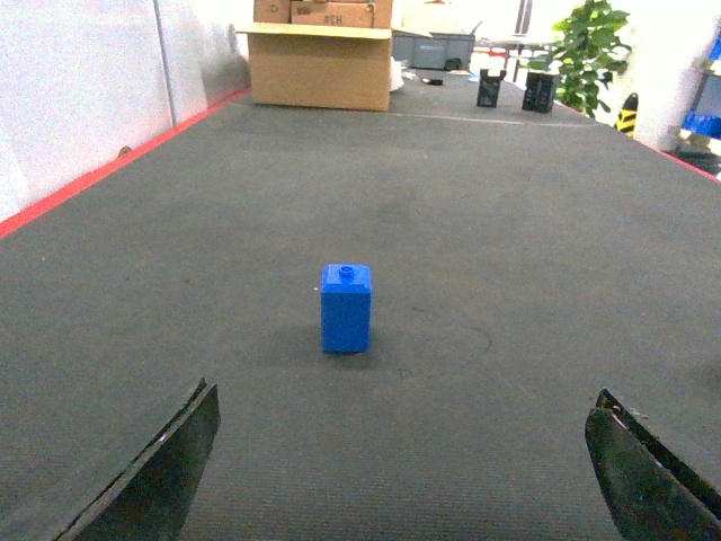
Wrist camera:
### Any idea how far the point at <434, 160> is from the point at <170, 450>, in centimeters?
100.1 cm

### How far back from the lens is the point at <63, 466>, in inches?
12.3 in

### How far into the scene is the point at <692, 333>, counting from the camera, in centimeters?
48.3 cm

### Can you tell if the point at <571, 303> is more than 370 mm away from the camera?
yes

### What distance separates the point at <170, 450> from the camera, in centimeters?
8.2 cm

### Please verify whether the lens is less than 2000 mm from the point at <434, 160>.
yes

